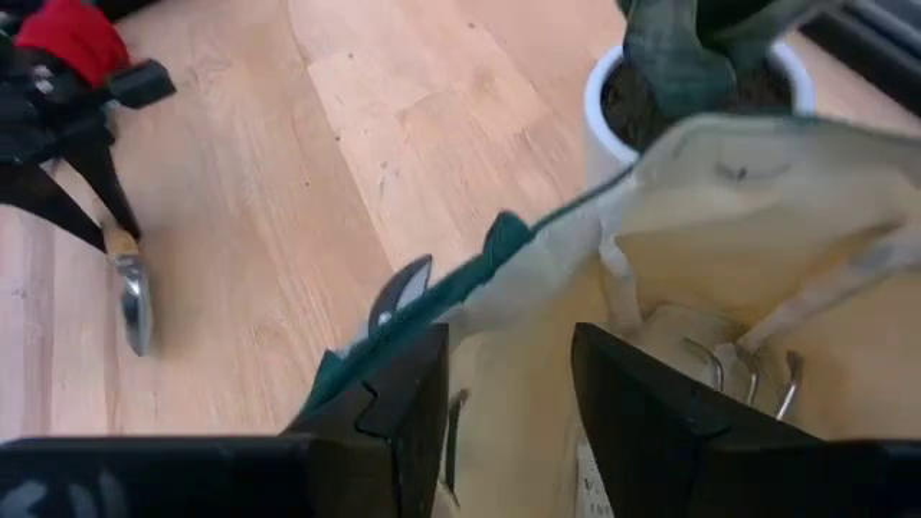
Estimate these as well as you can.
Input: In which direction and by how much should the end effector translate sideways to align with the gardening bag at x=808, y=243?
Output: right: 9.1 cm
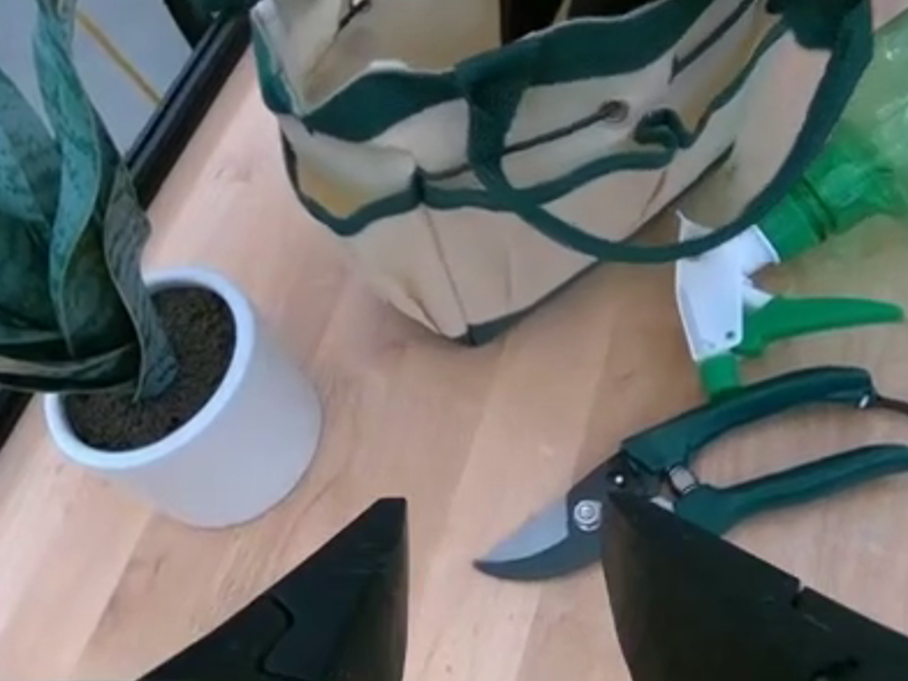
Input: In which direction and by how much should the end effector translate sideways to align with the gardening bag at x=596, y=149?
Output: right: 4.4 cm
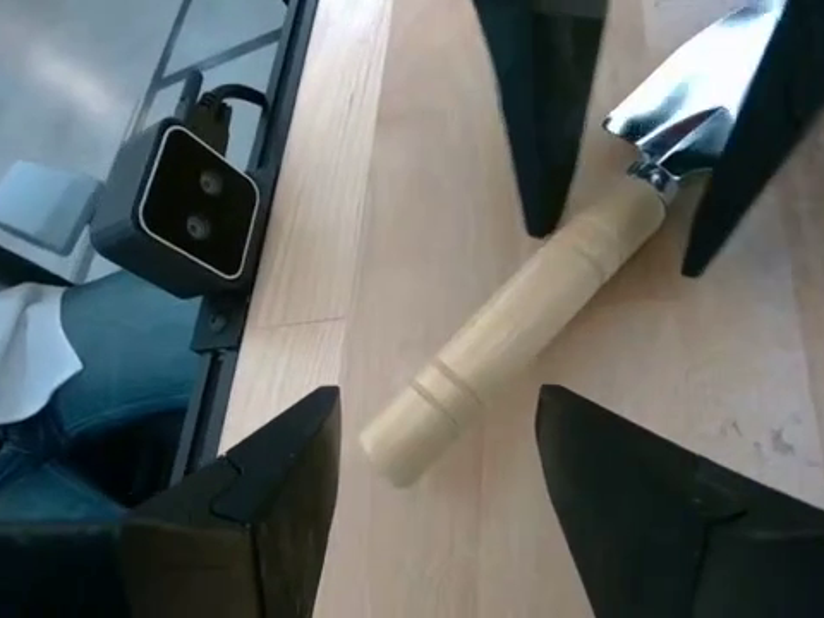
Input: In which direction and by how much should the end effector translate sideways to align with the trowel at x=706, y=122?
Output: right: 7.3 cm
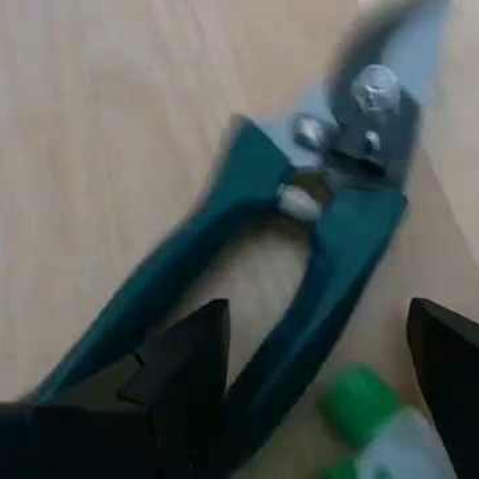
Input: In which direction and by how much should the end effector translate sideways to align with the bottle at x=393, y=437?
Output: right: 1.6 cm
